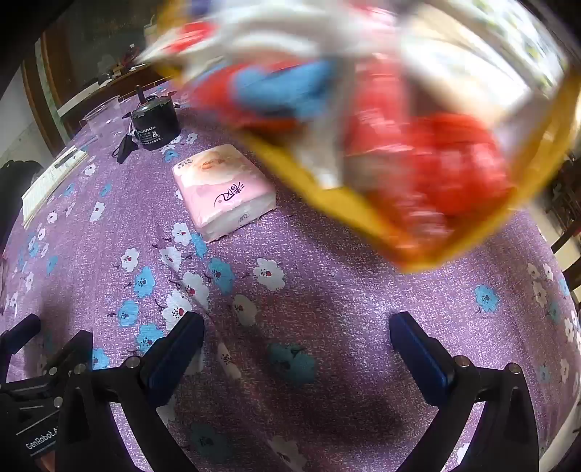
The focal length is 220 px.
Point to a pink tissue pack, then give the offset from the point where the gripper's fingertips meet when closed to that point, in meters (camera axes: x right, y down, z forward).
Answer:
(223,191), offset (-0.047, -0.073, 0.002)

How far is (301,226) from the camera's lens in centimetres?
14.4

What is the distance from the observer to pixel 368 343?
0.10 m

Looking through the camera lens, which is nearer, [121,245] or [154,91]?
[121,245]

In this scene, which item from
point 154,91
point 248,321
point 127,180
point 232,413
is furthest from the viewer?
point 154,91

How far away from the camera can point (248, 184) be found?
135mm

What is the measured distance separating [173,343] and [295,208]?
0.370ft

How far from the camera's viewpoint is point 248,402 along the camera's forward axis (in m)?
0.09

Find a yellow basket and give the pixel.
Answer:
(345,203)

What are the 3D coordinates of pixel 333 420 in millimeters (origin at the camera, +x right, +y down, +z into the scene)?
(17, 80, 81)

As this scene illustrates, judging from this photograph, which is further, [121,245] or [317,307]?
[121,245]

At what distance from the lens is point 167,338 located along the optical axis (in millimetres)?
78

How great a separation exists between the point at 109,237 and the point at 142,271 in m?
0.06

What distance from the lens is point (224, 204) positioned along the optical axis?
0.13m

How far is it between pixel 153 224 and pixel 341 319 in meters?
0.15

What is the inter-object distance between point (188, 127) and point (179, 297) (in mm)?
232

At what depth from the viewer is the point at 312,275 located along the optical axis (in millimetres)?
125

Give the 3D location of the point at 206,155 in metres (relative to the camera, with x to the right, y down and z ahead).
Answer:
(-0.070, -0.073, 0.152)

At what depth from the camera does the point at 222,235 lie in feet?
0.46
